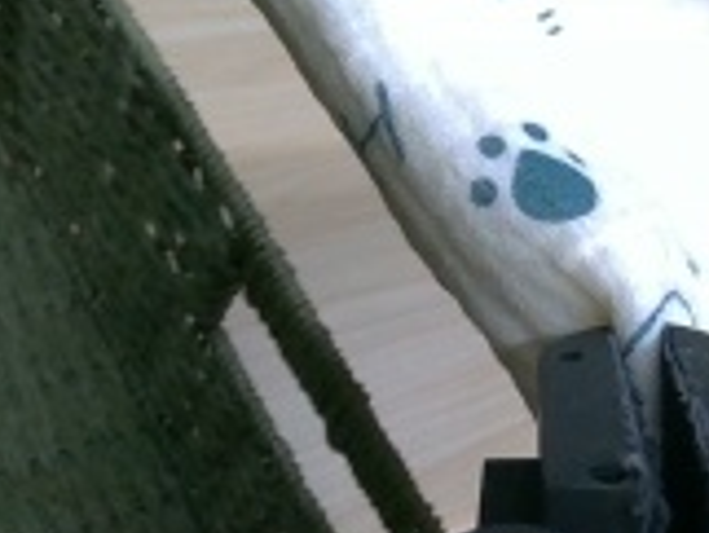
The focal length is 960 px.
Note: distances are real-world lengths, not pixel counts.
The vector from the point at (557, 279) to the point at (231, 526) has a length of 20 cm.
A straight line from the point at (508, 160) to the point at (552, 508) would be 6 cm long.
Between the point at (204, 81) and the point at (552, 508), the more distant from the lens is the point at (204, 81).
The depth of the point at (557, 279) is 12 cm.
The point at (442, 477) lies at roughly 36 cm from the camera.
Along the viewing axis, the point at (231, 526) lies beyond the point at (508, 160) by 18 cm.
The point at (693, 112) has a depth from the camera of 17 cm.
